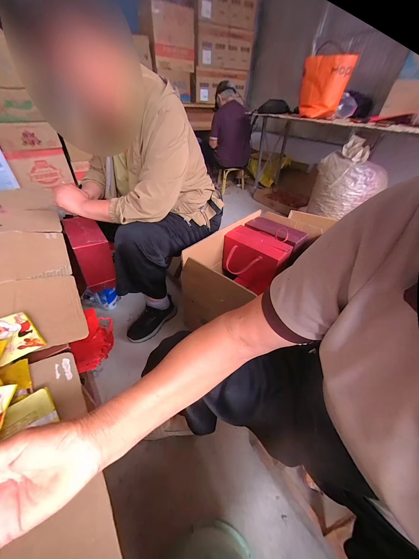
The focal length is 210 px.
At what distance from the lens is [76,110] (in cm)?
62.5

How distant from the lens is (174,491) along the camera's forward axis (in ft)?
1.837

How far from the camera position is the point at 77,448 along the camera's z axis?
213 mm

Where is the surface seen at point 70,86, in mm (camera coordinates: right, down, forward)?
(-381, -532, 567)

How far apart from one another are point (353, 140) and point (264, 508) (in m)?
1.694

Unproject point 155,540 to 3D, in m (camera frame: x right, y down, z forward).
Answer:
(-0.127, 0.616, 0.487)

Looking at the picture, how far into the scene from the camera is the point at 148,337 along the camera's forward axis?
3.014 feet

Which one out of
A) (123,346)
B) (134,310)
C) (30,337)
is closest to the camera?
(30,337)

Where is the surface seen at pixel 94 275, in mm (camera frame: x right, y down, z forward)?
(-462, -17, 827)

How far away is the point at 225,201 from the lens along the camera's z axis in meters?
2.129

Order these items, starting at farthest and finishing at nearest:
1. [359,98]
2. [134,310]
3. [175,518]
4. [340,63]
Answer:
[359,98] > [340,63] > [134,310] > [175,518]

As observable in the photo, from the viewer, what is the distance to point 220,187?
2.365 metres

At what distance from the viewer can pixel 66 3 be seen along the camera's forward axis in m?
0.438

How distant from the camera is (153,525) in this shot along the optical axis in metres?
0.505

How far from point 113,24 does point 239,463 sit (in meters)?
1.275

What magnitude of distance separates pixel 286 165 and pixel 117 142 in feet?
6.407

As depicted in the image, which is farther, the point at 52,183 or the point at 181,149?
the point at 52,183

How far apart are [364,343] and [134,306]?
3.411 ft

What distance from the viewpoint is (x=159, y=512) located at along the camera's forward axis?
1.724ft

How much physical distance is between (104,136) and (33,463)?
84.9 cm

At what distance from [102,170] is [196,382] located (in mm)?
943

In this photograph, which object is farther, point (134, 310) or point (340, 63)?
point (340, 63)
